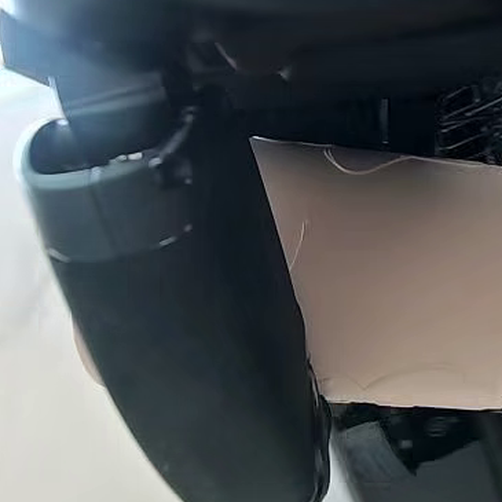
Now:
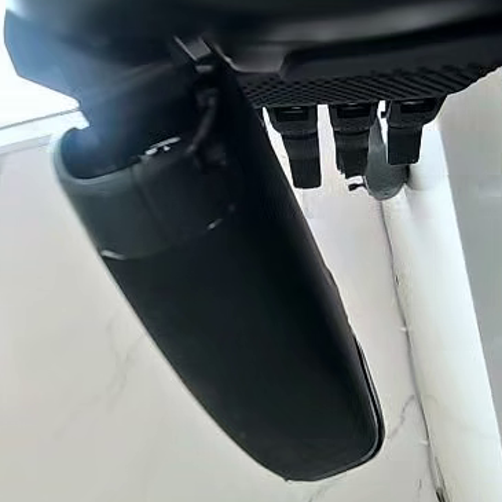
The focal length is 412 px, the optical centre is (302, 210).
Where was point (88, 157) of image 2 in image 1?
on the gripper
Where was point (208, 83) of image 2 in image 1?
on the gripper
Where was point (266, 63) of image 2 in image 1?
on the gripper
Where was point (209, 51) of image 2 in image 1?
on the gripper
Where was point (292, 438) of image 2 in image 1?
on the gripper
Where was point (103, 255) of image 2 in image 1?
on the gripper
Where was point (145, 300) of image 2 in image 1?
on the gripper
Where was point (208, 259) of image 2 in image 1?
on the gripper
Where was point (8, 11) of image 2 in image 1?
on the gripper
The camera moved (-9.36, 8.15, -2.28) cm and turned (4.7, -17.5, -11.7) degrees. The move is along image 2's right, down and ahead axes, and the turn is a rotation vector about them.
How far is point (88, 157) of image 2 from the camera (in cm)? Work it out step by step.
Same point in image 1: it moves with the camera, so can't triangulate
Depth ~ 6.4 cm
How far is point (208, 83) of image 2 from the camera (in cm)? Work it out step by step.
Same point in image 1: it moves with the camera, so can't triangulate
Depth ~ 6.3 cm
